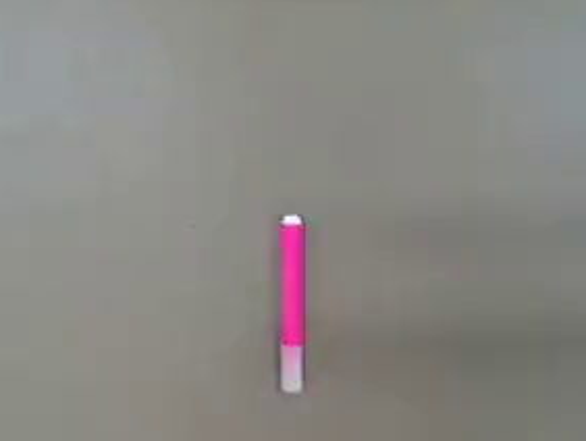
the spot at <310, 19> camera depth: 592 mm.
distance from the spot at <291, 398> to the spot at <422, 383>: 101 mm.
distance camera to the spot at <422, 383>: 622 mm.
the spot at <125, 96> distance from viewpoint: 587 mm.
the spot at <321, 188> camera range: 603 mm.
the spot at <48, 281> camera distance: 595 mm.
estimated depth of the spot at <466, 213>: 612 mm.
